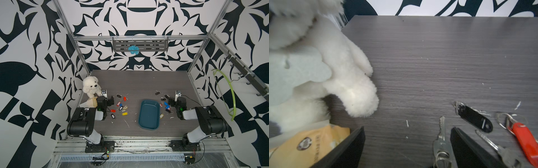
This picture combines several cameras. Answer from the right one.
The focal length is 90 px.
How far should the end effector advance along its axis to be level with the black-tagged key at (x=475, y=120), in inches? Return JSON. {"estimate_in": 1.5}
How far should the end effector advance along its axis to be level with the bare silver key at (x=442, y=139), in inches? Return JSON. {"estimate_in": 0.8}
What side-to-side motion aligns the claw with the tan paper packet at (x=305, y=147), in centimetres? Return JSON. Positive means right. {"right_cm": -9.8}
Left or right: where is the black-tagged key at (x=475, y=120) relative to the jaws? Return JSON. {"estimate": "right"}
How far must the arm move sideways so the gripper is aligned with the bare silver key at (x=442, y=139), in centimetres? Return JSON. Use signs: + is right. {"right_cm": 5.1}
